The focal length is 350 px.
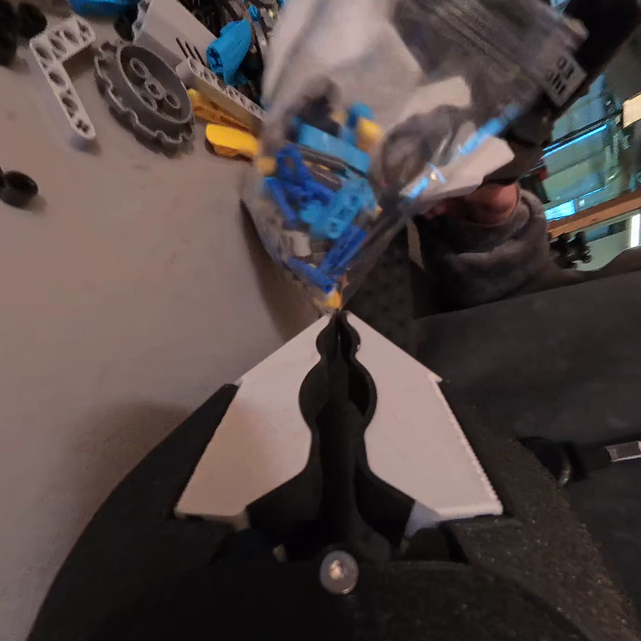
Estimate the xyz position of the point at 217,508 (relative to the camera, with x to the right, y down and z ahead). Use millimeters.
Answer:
(-19, 35, 63)

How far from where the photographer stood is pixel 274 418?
83mm

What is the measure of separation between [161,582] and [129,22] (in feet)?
0.682

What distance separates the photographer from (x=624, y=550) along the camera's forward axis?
0.155m

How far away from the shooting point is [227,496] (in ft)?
0.213

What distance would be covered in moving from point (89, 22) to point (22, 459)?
166mm

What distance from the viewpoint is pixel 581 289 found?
26.6 cm

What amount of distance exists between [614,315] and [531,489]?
0.240 m

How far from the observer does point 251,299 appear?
179mm

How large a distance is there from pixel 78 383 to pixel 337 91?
0.436 ft

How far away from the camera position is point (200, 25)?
6.57 inches

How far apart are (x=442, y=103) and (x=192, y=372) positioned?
0.455ft

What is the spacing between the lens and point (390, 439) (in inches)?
2.96

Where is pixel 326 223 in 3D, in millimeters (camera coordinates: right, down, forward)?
(3, -36, 139)

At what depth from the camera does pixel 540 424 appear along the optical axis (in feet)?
0.691

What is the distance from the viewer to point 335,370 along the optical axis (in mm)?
196

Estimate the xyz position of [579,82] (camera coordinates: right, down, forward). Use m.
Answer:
(0.179, -0.161, 0.241)

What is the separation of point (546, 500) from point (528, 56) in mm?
140
